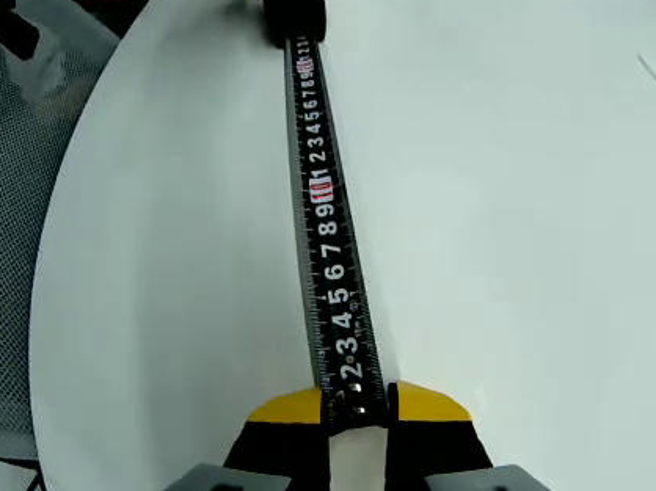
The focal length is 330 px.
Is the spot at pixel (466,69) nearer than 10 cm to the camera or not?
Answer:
no
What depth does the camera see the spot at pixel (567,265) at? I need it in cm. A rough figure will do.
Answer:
13
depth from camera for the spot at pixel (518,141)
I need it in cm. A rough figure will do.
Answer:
16
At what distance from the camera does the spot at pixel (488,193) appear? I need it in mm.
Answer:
148
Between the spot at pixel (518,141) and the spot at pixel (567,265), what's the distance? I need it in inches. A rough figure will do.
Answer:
3
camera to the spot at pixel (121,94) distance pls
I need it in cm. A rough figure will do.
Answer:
22
